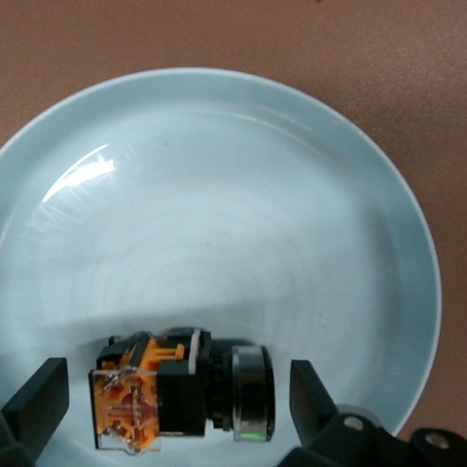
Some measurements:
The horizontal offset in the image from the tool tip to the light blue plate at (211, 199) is 1.4 centimetres to the right.
